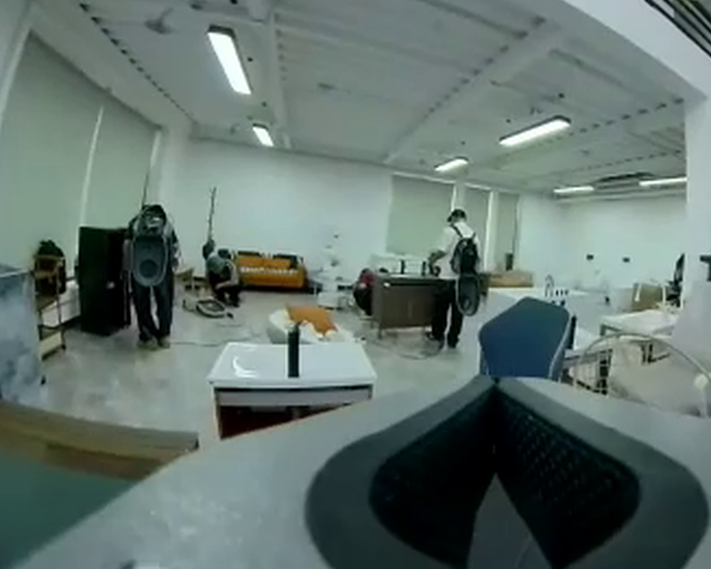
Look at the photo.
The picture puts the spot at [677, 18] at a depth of 133 cm.
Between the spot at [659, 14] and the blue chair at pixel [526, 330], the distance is 245 cm.
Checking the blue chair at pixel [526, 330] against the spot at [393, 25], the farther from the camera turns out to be the spot at [393, 25].
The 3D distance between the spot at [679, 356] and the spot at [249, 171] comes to 605 cm.
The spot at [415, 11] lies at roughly 182 cm from the camera.
